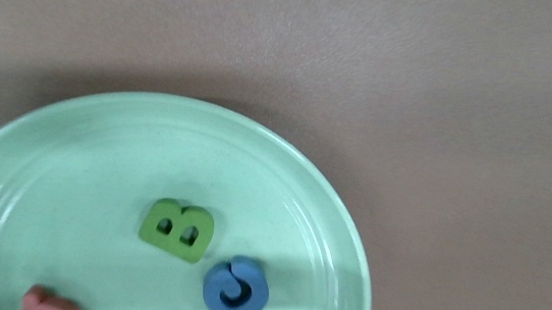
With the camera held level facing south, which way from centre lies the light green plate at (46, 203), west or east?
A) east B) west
A
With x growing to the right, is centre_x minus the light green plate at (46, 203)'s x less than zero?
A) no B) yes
A
